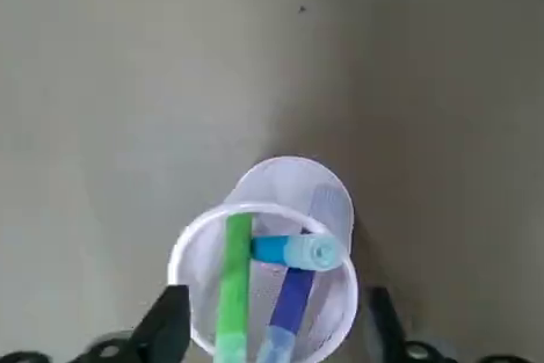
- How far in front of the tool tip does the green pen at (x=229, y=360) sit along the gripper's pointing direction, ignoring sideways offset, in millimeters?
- Around 41 mm forward.
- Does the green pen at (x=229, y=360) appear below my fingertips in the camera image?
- Yes.
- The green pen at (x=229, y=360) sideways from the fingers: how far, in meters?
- I'd say 0.026 m to the left.
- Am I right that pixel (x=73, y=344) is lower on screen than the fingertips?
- Yes.
